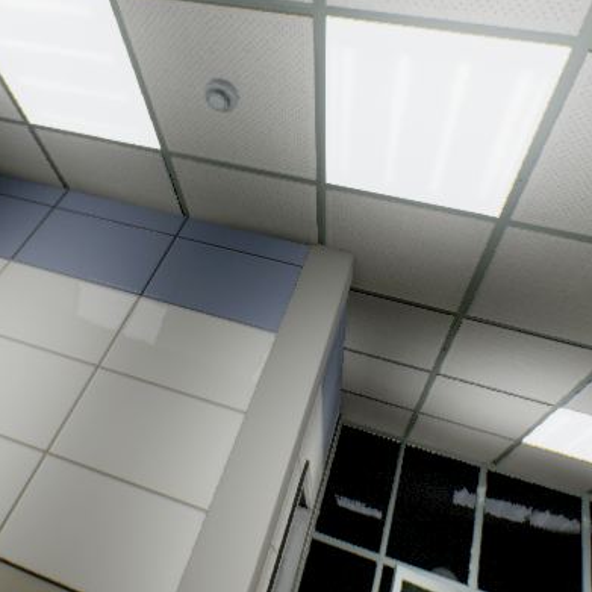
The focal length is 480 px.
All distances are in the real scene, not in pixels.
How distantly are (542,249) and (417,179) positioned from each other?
31.6 inches

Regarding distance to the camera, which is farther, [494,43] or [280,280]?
[280,280]

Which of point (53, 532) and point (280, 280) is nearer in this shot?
point (53, 532)

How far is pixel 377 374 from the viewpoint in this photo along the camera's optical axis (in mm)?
4635

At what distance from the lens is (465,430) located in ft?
16.7

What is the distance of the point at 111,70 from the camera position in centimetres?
250

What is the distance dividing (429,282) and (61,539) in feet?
8.07

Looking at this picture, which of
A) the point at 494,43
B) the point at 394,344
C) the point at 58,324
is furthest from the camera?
the point at 394,344

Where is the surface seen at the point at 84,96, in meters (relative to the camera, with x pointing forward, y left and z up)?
(2.73, 1.23, 1.17)

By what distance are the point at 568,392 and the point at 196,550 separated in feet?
9.83

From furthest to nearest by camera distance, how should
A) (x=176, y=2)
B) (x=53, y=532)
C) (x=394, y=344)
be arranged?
(x=394, y=344) > (x=53, y=532) > (x=176, y=2)

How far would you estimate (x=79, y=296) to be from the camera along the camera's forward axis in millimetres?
3138

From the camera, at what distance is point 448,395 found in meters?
4.52

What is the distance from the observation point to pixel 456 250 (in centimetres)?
283

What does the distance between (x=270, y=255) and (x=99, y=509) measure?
5.60 ft

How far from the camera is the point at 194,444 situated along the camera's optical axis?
2.62 meters

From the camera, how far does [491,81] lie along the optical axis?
6.22 ft

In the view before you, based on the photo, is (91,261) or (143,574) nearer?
(143,574)

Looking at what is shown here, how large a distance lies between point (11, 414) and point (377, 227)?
2314 mm

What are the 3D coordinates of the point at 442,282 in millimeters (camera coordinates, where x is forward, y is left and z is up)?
(3126, -954, 103)

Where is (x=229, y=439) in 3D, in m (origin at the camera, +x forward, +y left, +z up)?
(2.62, 0.35, -0.74)

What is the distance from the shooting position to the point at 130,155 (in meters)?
3.05

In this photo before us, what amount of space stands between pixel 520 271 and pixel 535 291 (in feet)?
0.67
